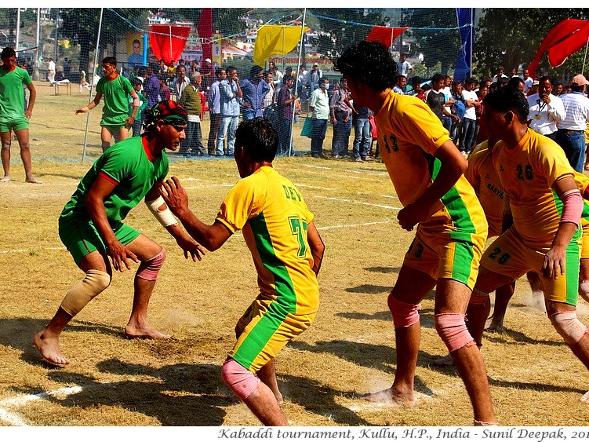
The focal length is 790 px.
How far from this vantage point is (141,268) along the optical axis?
6.00 metres

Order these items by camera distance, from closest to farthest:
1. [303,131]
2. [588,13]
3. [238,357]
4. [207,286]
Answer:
1. [238,357]
2. [207,286]
3. [303,131]
4. [588,13]

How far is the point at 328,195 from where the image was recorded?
44.0 feet

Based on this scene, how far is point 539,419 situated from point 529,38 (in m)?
28.1

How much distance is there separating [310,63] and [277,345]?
19.8m

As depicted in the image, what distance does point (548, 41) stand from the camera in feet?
72.3

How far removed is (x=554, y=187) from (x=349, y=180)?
36.7 ft

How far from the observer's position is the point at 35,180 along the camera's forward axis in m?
13.4

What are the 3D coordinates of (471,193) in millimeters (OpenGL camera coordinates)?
(1010, 156, -4497)

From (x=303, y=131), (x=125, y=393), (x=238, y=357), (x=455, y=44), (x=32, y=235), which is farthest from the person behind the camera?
(x=455, y=44)

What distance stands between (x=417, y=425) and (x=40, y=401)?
7.29 feet

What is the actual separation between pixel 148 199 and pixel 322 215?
633 cm

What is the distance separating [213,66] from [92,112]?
1108cm

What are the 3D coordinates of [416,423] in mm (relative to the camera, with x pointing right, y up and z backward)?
(703, -1162, -4530)

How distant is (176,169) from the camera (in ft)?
52.2

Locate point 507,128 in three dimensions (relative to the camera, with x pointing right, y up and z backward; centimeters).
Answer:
(129, 56, -477)

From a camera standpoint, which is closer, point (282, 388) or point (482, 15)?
point (282, 388)

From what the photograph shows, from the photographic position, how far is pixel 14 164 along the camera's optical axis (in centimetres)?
1563

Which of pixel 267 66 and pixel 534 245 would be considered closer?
pixel 534 245

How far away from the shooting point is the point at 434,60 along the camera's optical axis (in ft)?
78.7

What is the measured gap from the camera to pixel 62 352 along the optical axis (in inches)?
217

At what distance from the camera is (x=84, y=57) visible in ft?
93.7
